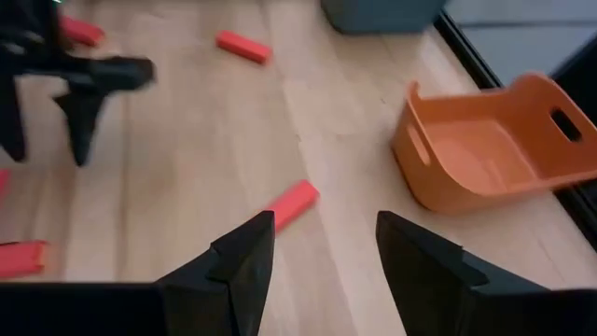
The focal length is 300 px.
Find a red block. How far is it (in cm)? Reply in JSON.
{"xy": [235, 43], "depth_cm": 41.1}
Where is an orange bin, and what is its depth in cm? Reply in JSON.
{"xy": [490, 146], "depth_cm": 39.4}
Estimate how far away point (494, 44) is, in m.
2.02
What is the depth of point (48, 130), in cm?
32.2
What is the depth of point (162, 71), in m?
0.39
